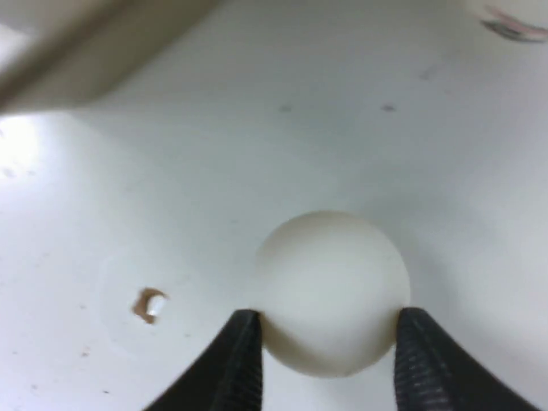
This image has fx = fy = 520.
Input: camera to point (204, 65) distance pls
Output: 0.15 meters.
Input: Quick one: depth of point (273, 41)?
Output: 0.15 meters.
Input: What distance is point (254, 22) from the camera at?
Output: 0.15 meters.
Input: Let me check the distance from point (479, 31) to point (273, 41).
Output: 0.06 meters.
